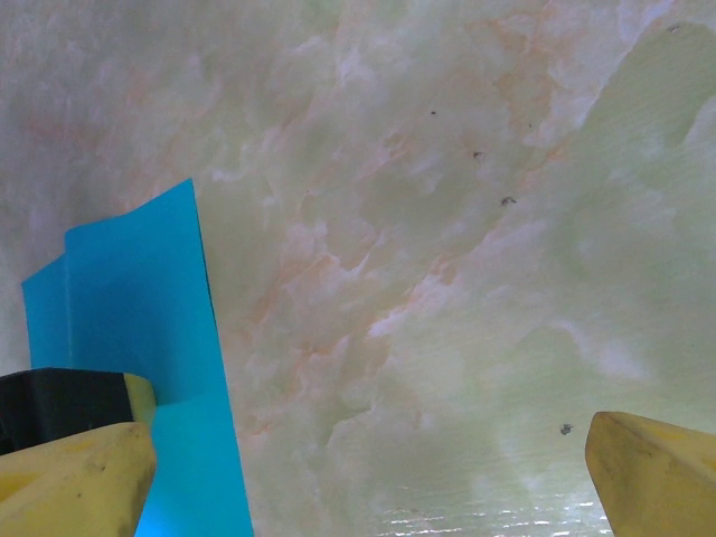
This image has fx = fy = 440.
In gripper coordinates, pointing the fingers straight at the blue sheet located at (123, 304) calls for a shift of 13.6 cm to the left and 4.9 cm down.
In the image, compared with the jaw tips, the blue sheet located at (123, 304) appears higher.
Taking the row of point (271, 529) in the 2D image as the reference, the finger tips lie above it.
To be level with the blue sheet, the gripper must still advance 14.5 cm.
